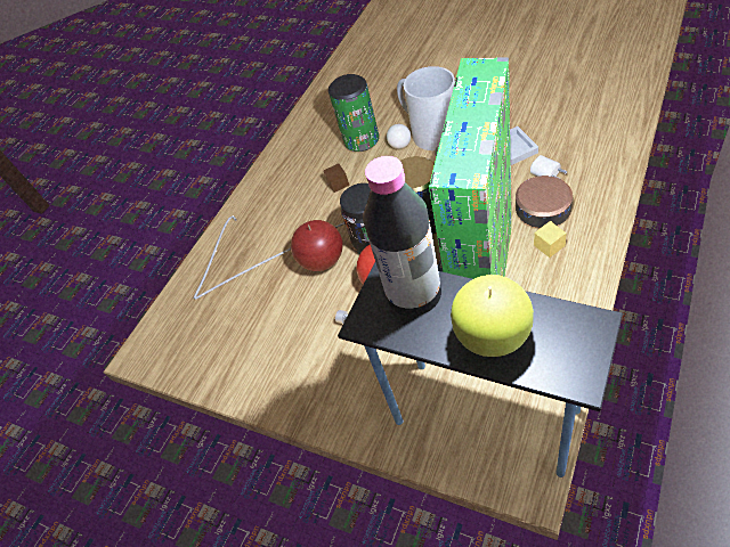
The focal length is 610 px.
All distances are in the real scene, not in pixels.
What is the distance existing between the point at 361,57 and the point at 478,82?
2.150 feet

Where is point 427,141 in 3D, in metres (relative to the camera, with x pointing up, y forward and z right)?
(0.227, 1.052, 0.107)

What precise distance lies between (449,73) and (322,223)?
0.339 meters

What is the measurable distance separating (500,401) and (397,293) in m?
0.274

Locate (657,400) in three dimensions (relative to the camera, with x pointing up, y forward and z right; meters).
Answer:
(-0.341, 1.594, 0.783)

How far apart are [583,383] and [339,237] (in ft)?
1.579

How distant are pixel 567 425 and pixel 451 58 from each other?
858mm

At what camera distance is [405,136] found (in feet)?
3.457

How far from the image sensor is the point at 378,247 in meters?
0.532

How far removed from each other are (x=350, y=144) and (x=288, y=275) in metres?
0.279

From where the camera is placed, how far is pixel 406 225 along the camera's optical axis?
0.507m

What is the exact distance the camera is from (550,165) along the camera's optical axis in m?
0.954

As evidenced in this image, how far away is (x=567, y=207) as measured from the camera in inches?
35.03

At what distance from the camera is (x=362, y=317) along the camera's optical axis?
61.9 cm

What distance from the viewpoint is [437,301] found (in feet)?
1.995

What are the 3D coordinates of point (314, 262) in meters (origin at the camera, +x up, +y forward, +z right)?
(0.016, 0.909, -0.074)

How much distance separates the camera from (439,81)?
1.041m

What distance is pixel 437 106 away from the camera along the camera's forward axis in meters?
0.990
